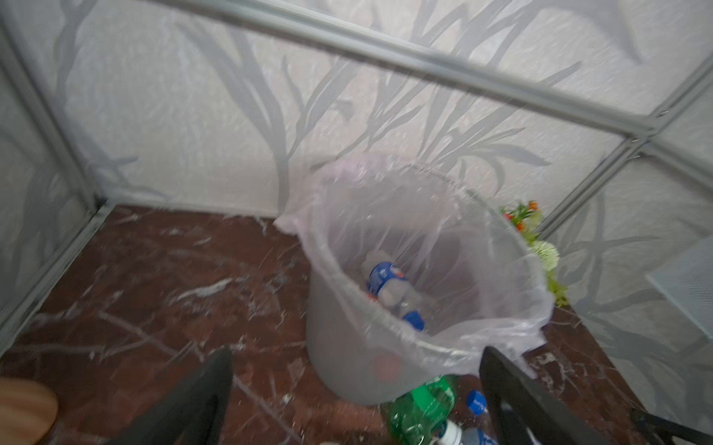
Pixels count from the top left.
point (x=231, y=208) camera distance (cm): 59.9
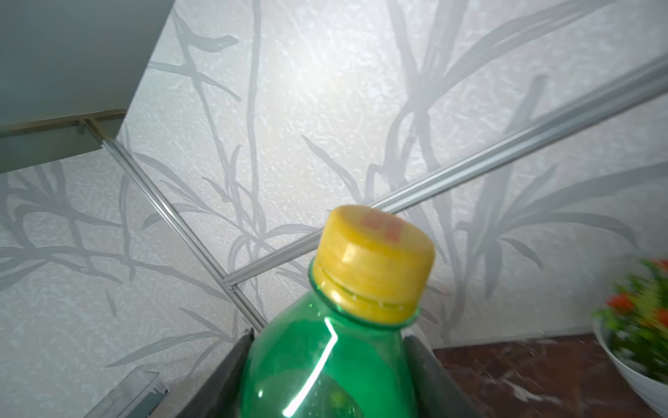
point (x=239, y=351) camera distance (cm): 7.9
